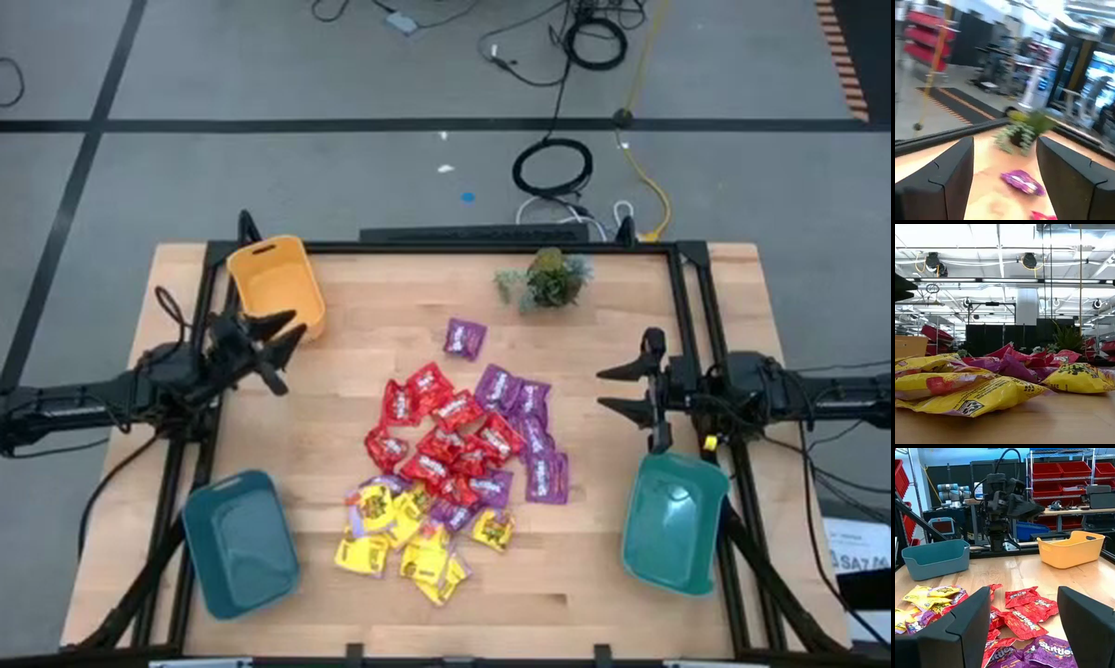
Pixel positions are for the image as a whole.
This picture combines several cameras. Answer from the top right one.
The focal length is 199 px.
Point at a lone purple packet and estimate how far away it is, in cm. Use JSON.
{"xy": [1022, 182], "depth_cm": 36.8}
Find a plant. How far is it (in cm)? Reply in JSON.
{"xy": [1027, 127], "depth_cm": 51.0}
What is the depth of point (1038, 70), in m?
4.041
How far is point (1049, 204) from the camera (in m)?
0.354
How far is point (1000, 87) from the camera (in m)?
4.266
